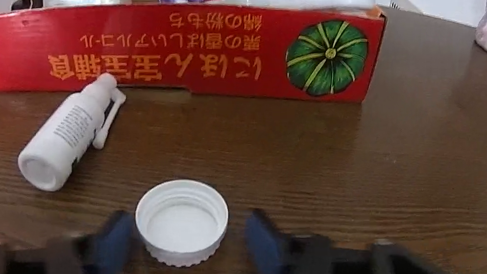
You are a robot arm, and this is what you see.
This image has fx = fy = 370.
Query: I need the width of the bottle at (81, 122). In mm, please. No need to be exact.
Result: About 28 mm.
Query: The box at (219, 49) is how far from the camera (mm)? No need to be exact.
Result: About 235 mm.
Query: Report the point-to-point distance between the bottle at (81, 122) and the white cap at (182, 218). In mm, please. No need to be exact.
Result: About 83 mm.
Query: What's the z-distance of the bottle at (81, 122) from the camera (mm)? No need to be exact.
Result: About 199 mm.
